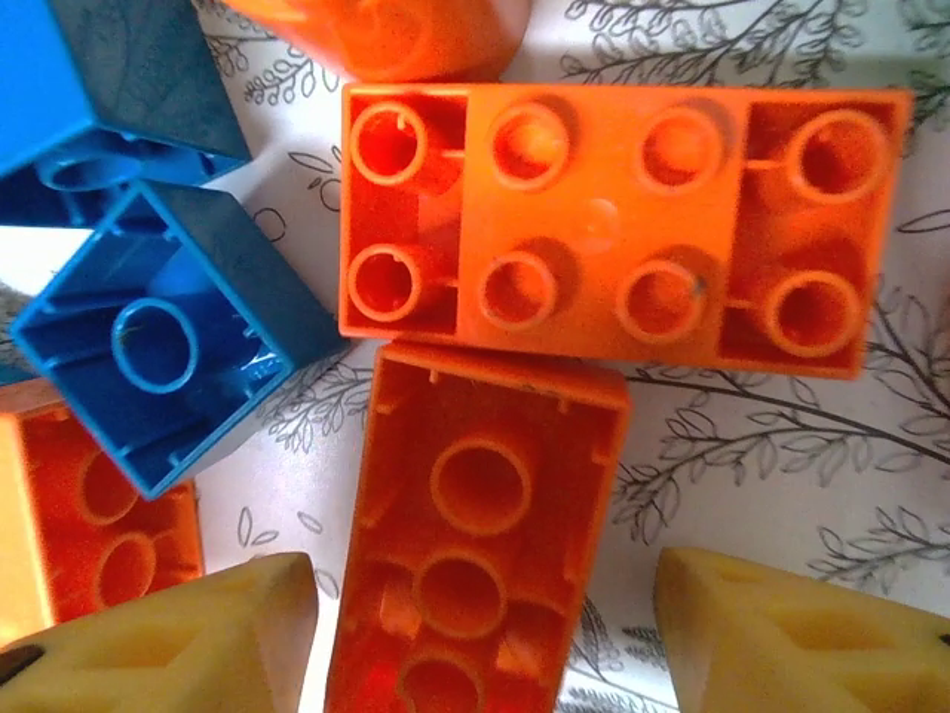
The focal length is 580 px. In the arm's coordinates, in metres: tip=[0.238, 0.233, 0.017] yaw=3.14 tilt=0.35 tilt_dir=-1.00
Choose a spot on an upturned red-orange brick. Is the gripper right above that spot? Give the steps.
Upturned red-orange brick: at (475, 505)
Where the gripper would land: (486, 577)
Gap right in the picture ≈ 0.002 m
Gap up in the picture ≈ 0.018 m
Picture right, in the arm's axes = (cos(yaw), sin(yaw)) = (cos(3.14), sin(3.14)) = (-1.000, 0.002)
Picture up, in the arm's axes = (-sin(yaw), cos(yaw)) = (-0.002, -1.000)
Move = gap right × picture right + gap up × picture up = 0.002 × (-1.000, 0.002) + 0.018 × (-0.002, -1.000) = (-0.002, -0.018) m
Target = tip + move = (0.238, 0.233) + (-0.002, -0.018) = (0.236, 0.215) m
Distance to move = √((-0.002)² + (-0.018)²) = 0.018 m
Lined up (within 0.02 m)? 0.018 < 0.02, so yes
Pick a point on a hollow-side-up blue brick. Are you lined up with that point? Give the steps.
Hollow-side-up blue brick: at (164, 357)
Where the gripper would land: (486, 577)
Gap right in the picture ≈ -0.044 m
Gap up in the picture ≈ 0.037 m
Picture right, in the arm's axes = (cos(yaw), sin(yaw)) = (cos(3.14), sin(3.14)) = (-1.000, 0.002)
Picture up, in the arm's axes = (-sin(yaw), cos(yaw)) = (-0.002, -1.000)
Move = gap right × picture right + gap up × picture up = -0.044 × (-1.000, 0.002) + 0.037 × (-0.002, -1.000) = (0.044, -0.037) m
Target = tip + move = (0.238, 0.233) + (0.044, -0.037) = (0.282, 0.196) m
Distance to move = √(0.044² + (-0.037)²) = 0.057 m
Lined up (within 0.02 m)? 0.057 ≥ 0.02, so no
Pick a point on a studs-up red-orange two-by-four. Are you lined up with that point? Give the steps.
Studs-up red-orange two-by-four: at (624, 223)
Where the gripper would land: (486, 577)
Gap right in the picture ≈ 0.020 m
Gap up in the picture ≈ 0.054 m
Picture right, in the arm's axes = (cos(yaw), sin(yaw)) = (cos(3.14), sin(3.14)) = (-1.000, 0.002)
Picture up, in the arm's axes = (-sin(yaw), cos(yaw)) = (-0.002, -1.000)
Move = gap right × picture right + gap up × picture up = 0.020 × (-1.000, 0.002) + 0.054 × (-0.002, -1.000) = (-0.020, -0.054) m
Target = tip + move = (0.238, 0.233) + (-0.020, -0.054) = (0.218, 0.179) m
Distance to move = √((-0.020)² + (-0.054)²) = 0.058 m
Lined up (within 0.02 m)? 0.058 ≥ 0.02, so no
